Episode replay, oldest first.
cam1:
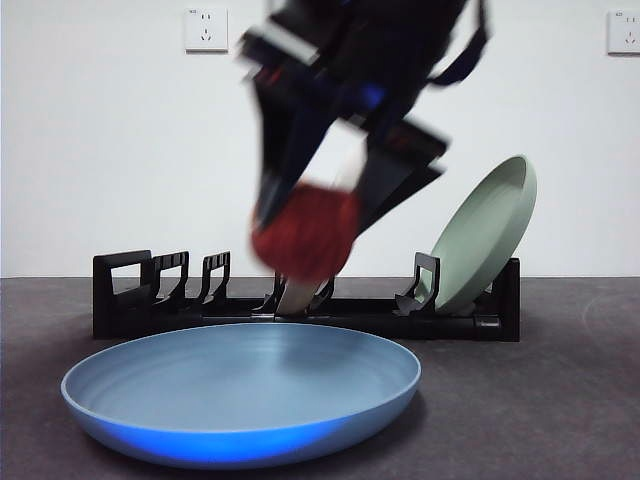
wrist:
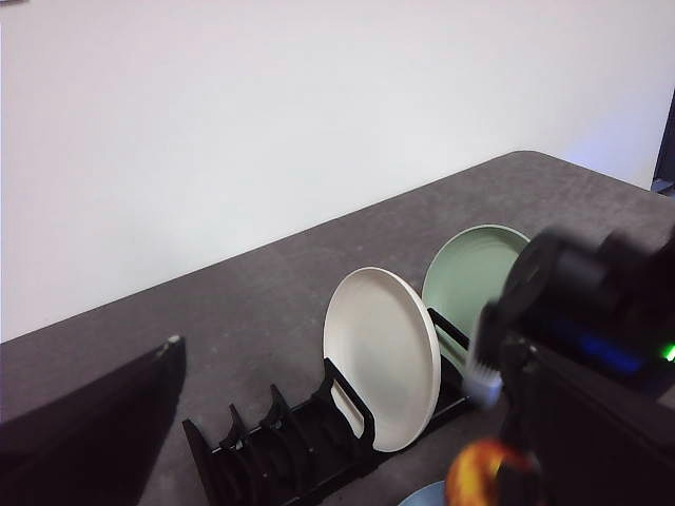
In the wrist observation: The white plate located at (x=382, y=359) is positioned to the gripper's right.
